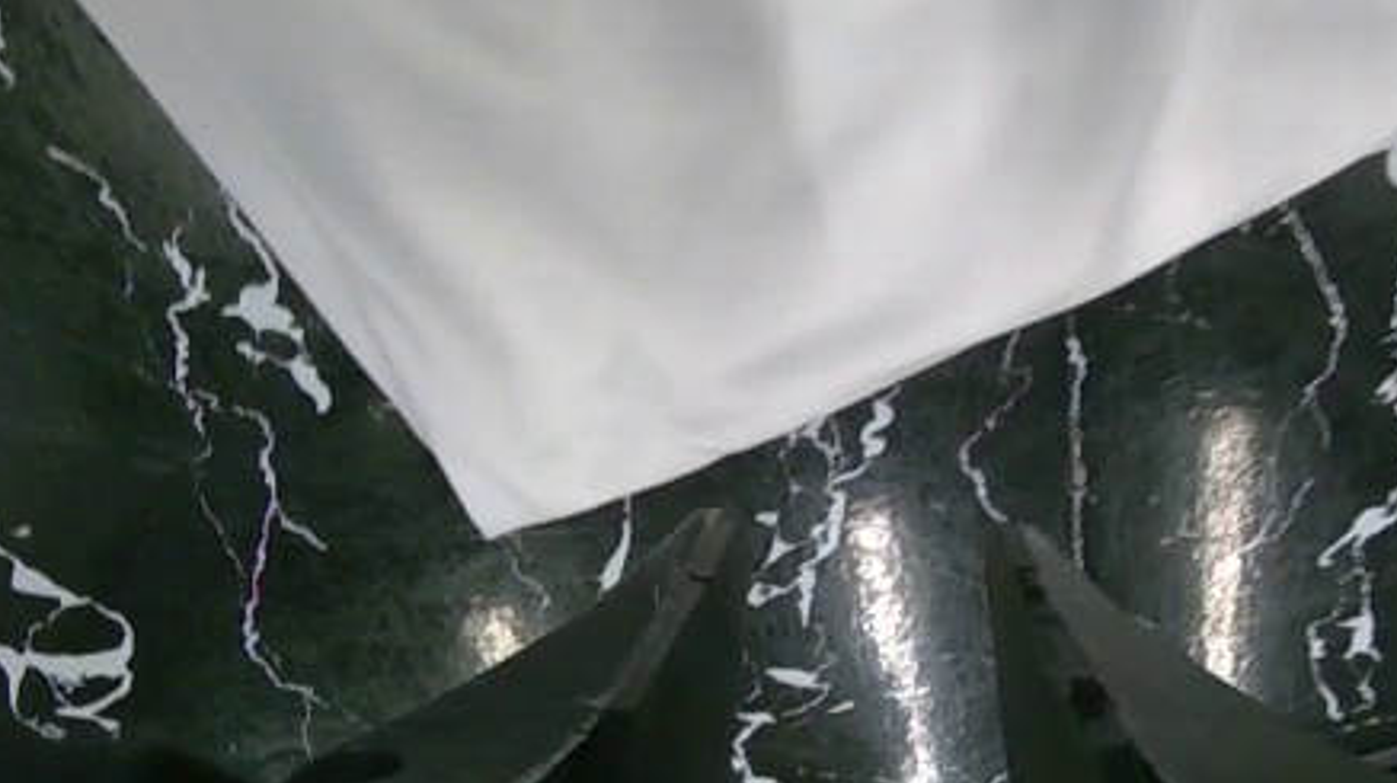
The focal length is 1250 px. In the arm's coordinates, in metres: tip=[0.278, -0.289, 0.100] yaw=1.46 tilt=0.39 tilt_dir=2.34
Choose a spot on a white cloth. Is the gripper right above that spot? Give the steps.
White cloth: pixel (698, 20)
Spot straight below the gripper: (762, 279)
Gap right in the picture ~ -0.008 m
Gap up in the picture ~ 0.043 m
Picture right, in the arm's axes = (cos(yaw), sin(yaw)) = (cos(1.46), sin(1.46)) = (0.111, 0.994)
Picture up, in the arm's axes = (-sin(yaw), cos(yaw)) = (-0.994, 0.111)
Move = gap right * picture right + gap up * picture up = -0.008 * (0.111, 0.994) + 0.043 * (-0.994, 0.111) = (-0.044, -0.003) m
Target = tip + move = (0.278, -0.289) + (-0.044, -0.003) = (0.234, -0.292) m
Distance to move = sqrt((-0.044)**2 + (-0.003)**2) = 0.044 m
Lined up (within 0.02 m)? 0.044 >= 0.02, so no
